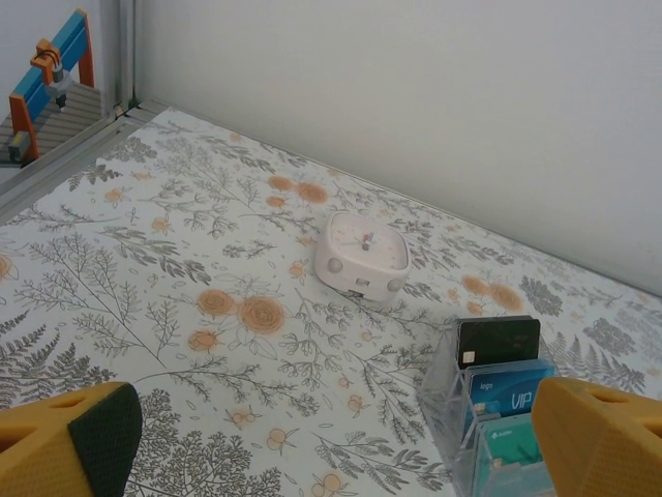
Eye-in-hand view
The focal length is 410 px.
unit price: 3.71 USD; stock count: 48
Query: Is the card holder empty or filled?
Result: Filled with cards
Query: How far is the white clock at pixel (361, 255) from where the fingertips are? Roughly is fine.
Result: Around 0.31 m.
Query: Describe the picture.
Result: A pale alarm clock and a clear holder with cards sit on a floral-patterned surface, with yellow gripper fingers at the lower edges and an orange and blue machine model in the corner.
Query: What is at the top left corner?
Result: An orange and blue machine model
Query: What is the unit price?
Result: 3.71 USD
